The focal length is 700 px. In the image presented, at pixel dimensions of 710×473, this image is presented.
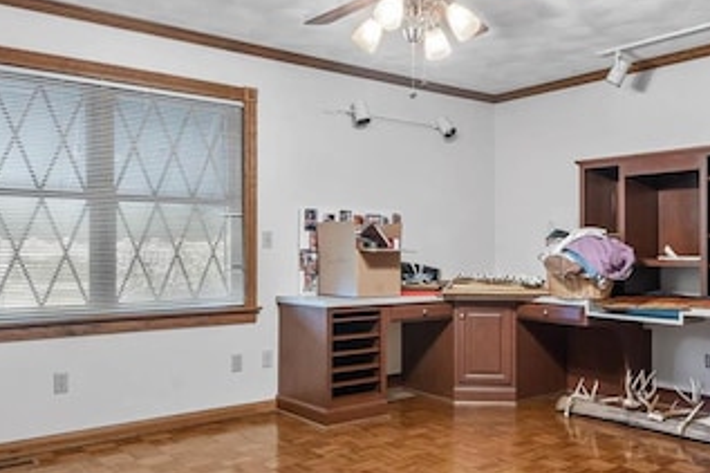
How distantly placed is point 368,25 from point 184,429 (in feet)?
9.09

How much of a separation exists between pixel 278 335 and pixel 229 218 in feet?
2.92

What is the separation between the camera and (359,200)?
5542 mm

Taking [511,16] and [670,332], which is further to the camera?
[670,332]

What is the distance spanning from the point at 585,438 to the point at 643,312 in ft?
2.75

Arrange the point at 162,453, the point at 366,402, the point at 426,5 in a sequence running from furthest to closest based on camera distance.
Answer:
the point at 366,402 → the point at 162,453 → the point at 426,5

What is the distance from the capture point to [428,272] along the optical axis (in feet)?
19.0

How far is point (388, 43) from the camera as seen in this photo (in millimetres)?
4953

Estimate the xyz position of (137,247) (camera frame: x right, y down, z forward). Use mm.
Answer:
(-1363, 79, 4518)

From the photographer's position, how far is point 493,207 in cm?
649

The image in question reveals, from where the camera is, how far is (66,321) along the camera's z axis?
4.19 metres

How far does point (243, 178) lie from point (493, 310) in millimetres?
2009

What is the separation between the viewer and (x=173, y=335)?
4565 mm

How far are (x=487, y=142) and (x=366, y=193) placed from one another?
153 cm

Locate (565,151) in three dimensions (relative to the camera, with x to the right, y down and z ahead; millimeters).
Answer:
(1779, -708, 5877)

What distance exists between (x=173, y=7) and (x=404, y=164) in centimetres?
229

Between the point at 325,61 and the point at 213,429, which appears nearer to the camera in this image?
the point at 213,429

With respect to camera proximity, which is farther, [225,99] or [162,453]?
[225,99]

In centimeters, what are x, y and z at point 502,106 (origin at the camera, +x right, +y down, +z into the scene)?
(136, -118, 644)

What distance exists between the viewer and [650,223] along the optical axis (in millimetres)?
5170

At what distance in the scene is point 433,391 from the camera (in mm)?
5274

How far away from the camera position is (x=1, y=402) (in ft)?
13.0

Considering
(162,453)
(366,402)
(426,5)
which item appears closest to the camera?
(426,5)
